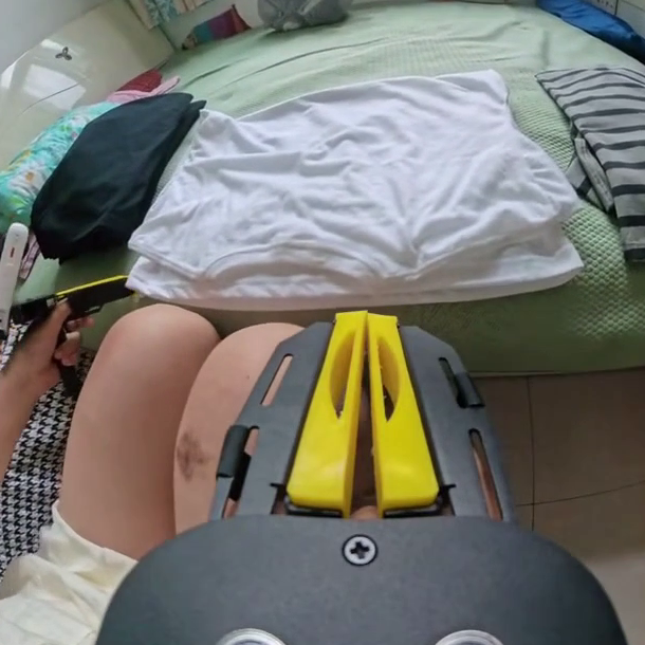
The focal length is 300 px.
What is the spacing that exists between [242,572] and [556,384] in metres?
0.77

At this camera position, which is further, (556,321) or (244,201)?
(244,201)

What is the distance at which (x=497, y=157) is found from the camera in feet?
0.77

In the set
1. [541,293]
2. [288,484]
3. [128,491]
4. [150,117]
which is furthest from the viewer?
[150,117]

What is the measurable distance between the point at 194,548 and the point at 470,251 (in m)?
0.26

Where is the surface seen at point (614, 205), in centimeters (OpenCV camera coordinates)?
(29.9, -12.6, 19.3)

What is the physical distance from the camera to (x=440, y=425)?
2.74 inches

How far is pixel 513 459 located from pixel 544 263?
53.5cm

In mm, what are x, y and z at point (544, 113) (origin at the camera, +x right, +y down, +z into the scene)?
(296, -299, 273)

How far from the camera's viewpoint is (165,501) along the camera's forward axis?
0.674 feet

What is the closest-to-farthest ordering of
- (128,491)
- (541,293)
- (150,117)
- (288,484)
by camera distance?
(288,484), (128,491), (541,293), (150,117)

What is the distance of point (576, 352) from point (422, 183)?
242 millimetres

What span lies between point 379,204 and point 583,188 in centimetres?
23.4

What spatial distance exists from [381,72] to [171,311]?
545mm

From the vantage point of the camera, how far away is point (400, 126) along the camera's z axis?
0.33m

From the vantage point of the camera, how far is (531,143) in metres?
0.22

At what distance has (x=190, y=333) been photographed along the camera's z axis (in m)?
0.30

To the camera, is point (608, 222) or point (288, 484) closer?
point (288, 484)

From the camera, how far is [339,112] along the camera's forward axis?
385 mm

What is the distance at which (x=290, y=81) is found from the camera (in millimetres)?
510

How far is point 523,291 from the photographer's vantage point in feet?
0.72

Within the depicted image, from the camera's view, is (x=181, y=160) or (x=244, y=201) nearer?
(x=244, y=201)

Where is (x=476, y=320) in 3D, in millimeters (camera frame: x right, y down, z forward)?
(141, -2, 247)
